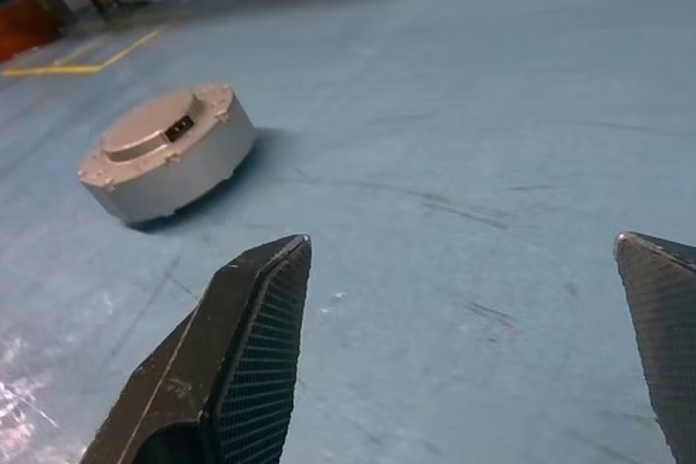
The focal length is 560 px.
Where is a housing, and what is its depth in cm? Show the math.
Location: (167, 155)
Opposite edges: (95, 196), (242, 108)
Span in the image = √((242 - 95)² + (196 - 108)²) = 171 px
Physical span ≈ 9.0 cm
Depth = focal length × physical span / span in the image = 560 × 9.0 / 171 = 29.5 cm
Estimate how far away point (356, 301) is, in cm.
20.4
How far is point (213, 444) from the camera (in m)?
0.061
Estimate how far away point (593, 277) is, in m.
0.176
